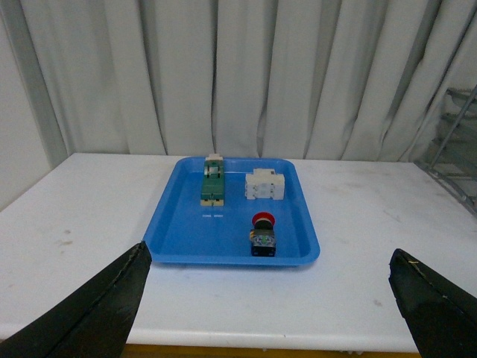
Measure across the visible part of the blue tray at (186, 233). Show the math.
Real size ≈ 26.0 cm
Opposite edges: (156, 209), (308, 213)
Apparent size = √((308 - 156)² + (213 - 209)²) = 152 px
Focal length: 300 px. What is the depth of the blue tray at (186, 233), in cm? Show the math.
Distance = focal length × real size / apparent size = 300 × 26.0 / 152 = 51.3 cm
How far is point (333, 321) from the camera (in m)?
0.368
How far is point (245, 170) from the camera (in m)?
0.677
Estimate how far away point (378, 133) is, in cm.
69.7
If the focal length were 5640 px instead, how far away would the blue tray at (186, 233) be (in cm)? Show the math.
Distance = focal length × real size / apparent size = 5640 × 26.0 / 152 = 964.7 cm
